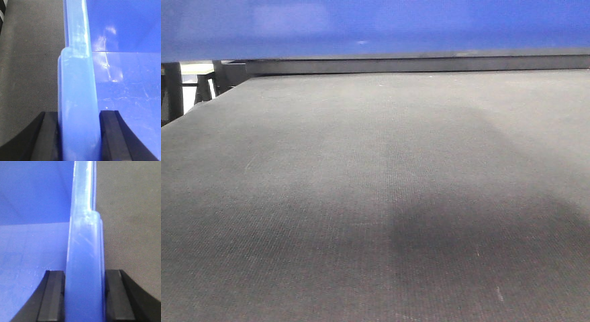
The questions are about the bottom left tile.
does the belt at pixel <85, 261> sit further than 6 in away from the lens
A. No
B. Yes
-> A.
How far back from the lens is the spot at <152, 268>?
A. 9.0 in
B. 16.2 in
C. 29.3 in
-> B.
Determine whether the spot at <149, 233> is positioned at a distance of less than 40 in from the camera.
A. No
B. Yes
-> B.
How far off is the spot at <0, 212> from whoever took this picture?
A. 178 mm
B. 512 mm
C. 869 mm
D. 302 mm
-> D.
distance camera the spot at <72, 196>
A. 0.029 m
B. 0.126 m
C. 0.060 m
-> B.
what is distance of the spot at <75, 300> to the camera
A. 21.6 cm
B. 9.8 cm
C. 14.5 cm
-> B.
